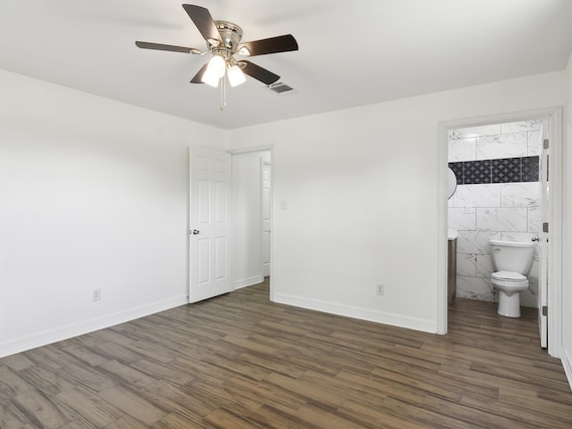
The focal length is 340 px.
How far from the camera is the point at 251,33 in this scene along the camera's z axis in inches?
88.2

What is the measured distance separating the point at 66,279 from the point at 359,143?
333cm

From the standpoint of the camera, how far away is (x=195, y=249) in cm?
438

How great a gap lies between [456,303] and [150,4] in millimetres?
4560

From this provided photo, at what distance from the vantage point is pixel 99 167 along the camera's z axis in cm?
349

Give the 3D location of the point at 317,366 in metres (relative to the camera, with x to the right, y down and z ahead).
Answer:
(0.25, 1.20, 2.66)

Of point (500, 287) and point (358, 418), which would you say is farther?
point (500, 287)

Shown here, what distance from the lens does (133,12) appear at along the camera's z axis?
78.8 inches

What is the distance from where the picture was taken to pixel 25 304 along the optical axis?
2964mm

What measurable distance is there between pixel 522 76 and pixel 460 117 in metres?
0.55

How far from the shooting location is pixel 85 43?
93.4 inches

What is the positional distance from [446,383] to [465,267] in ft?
8.90

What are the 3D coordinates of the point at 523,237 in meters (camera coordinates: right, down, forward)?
(3.03, 0.30, 4.32)

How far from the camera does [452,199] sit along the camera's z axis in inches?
189

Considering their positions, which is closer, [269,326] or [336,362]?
[336,362]

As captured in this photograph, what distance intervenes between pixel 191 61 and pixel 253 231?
130 inches

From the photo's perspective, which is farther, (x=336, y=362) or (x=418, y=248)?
(x=418, y=248)

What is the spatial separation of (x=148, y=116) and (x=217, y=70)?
7.23 ft

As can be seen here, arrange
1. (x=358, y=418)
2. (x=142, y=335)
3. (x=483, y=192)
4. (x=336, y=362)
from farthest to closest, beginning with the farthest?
(x=483, y=192) → (x=142, y=335) → (x=336, y=362) → (x=358, y=418)

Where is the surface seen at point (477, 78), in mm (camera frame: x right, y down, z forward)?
(1691, -1202, 2993)

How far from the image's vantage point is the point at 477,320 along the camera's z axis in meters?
3.72

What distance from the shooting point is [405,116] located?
3.53 m

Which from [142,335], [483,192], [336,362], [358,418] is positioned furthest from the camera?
[483,192]
